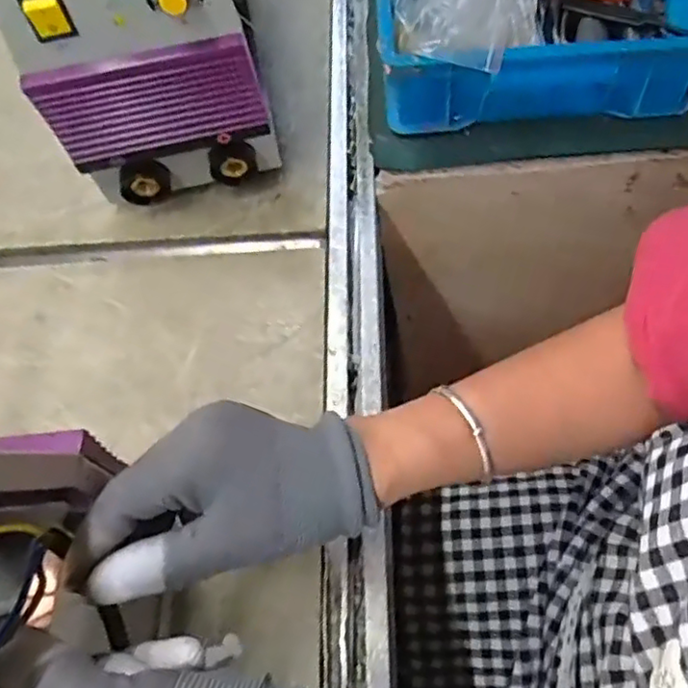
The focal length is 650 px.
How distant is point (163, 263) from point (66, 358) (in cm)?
10.4

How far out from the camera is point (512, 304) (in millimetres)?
695

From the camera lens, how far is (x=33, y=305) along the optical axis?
541 millimetres

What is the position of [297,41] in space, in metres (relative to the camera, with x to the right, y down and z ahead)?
(-0.046, -0.315, 0.646)

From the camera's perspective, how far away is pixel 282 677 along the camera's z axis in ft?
1.37

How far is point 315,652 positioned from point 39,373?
11.14 inches

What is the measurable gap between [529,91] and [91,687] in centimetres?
47.7

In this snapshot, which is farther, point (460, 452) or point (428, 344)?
point (428, 344)

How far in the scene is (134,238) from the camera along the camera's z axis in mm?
566

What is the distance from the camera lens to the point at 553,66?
0.48 m

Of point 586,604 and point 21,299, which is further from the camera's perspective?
point 21,299

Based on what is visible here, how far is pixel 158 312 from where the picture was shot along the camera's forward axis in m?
0.53

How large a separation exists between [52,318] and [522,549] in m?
0.42

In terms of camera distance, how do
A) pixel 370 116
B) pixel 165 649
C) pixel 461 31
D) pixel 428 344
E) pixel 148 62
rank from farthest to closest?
pixel 428 344 → pixel 370 116 → pixel 461 31 → pixel 148 62 → pixel 165 649

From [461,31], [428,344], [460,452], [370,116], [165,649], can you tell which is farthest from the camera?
[428,344]

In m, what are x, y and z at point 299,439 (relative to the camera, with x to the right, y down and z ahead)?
(-0.021, 0.047, 0.350)

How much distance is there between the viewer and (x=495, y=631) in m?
0.55

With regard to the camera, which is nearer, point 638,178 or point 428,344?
point 638,178

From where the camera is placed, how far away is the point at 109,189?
557 millimetres

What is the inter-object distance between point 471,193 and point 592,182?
10.6 cm

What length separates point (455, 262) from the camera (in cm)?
64.4

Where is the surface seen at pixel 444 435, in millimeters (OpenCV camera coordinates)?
(57, 48, 364)

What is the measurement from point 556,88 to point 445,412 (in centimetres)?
29.9
